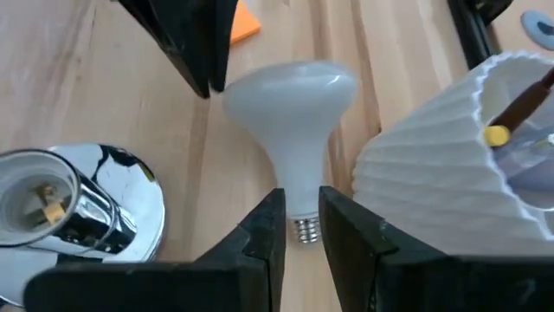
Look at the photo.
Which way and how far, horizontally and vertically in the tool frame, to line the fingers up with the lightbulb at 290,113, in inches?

0.1 inches to the left, then 0.8 inches up

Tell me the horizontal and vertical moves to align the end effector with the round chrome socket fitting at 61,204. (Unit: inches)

4.5 inches to the left, then 0.5 inches down

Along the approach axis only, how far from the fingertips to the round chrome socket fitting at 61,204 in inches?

Approximately 0.8 inches

